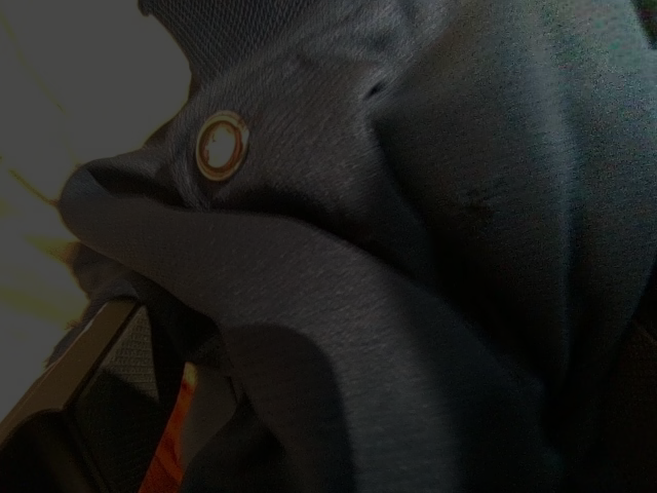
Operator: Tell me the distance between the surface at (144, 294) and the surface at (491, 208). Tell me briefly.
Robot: Best guess: 7.2 cm.
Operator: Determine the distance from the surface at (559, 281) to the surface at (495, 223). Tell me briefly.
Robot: That's roughly 1.6 cm.
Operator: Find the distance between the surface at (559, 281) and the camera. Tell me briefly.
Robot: Looks like 7.4 cm.
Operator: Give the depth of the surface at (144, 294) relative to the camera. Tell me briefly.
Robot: The surface at (144, 294) sits about 8.5 cm away.
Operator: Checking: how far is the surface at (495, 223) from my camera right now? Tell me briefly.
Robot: Estimated at 7.4 cm.
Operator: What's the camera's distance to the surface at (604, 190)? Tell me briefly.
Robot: Close to 7.4 cm.
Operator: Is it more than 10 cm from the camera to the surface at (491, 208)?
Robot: No
